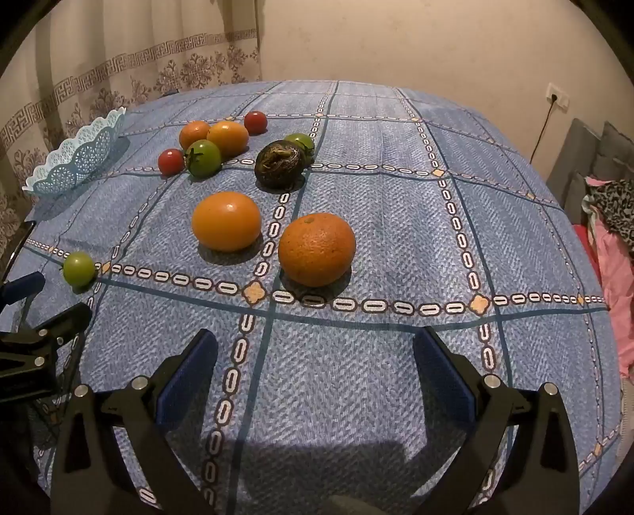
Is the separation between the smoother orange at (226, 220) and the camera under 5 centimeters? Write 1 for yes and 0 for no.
0

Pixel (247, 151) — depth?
Around 21.7 centimeters.

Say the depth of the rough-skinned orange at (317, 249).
10.9 centimeters or so.

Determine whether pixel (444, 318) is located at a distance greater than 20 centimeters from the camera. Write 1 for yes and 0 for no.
0

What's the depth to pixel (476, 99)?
Estimated at 78.0 centimeters.

